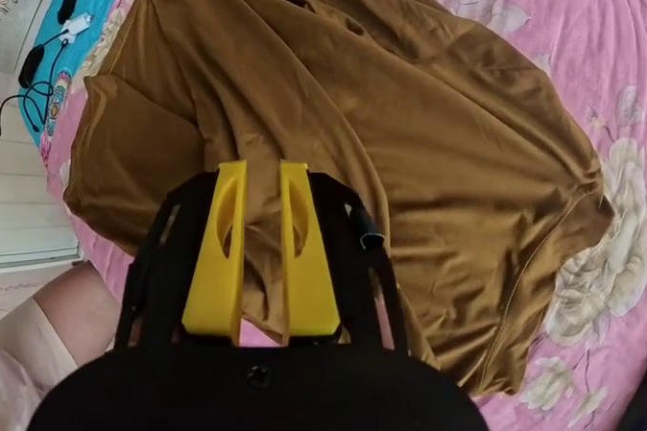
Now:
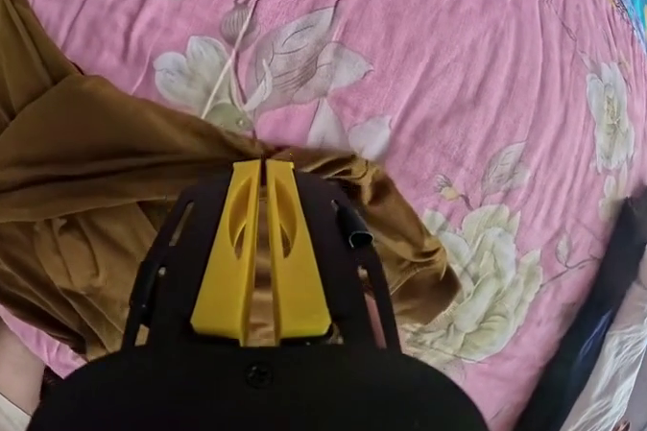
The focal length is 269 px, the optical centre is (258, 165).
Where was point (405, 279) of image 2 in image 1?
[576, 202]
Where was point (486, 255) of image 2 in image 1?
[627, 187]
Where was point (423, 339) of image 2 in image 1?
[584, 280]
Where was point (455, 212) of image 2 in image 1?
[602, 142]
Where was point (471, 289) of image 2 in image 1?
[619, 222]
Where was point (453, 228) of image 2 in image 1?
[603, 158]
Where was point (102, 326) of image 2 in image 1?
[267, 255]
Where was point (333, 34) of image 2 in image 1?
out of view
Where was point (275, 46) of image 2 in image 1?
out of view
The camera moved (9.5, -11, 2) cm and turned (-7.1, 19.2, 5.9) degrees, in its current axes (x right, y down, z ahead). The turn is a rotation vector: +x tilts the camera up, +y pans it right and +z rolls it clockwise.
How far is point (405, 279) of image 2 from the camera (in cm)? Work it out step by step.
In image 1: (576, 202)
Lens distortion: too large to triangulate
Depth by eye ≈ 19.0 cm
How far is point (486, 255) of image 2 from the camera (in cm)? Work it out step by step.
In image 1: (627, 187)
Lens distortion: too large to triangulate
Depth by eye ≈ 17.8 cm
